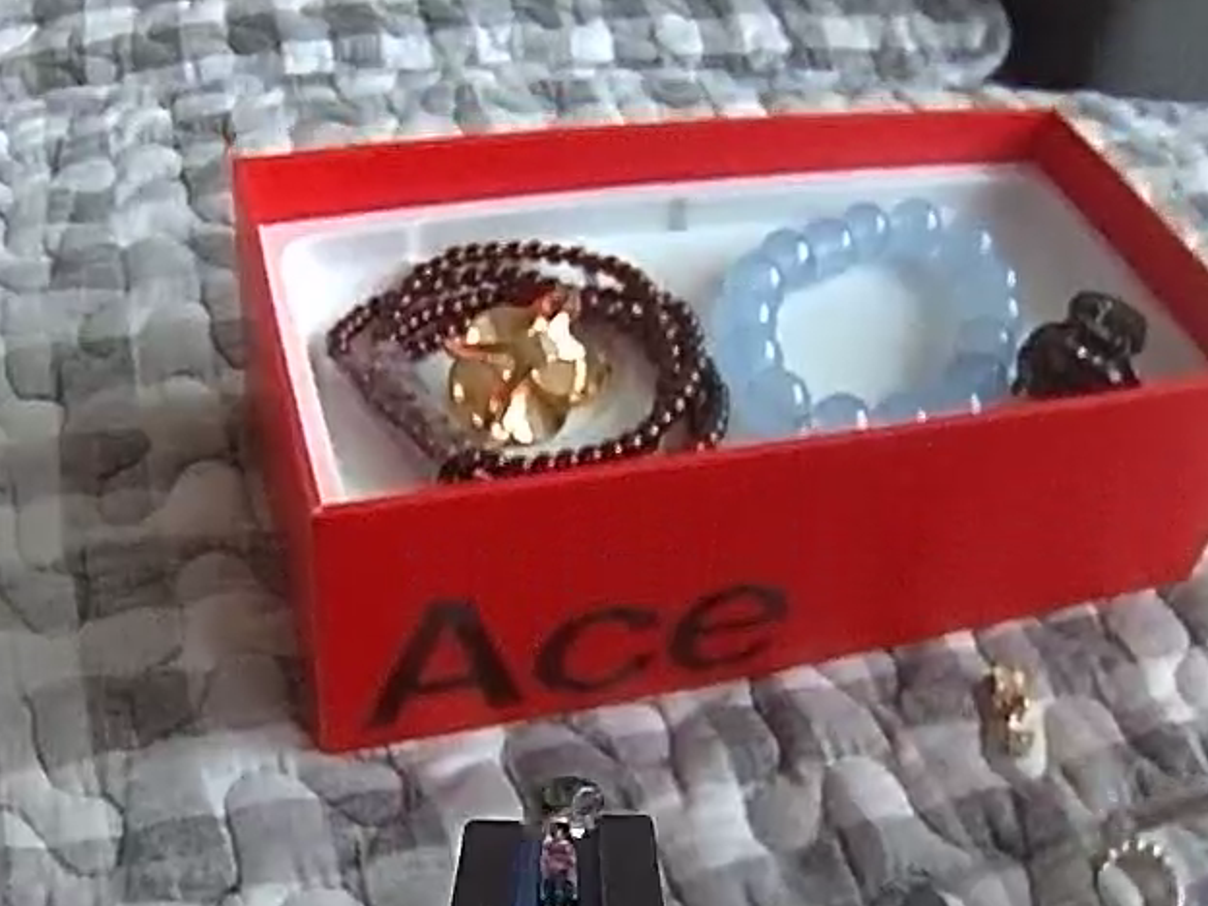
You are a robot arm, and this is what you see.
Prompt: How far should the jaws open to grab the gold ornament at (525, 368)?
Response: 1.1 inches wide.

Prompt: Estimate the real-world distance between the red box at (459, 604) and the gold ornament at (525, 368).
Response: Estimated: 1.8 inches.

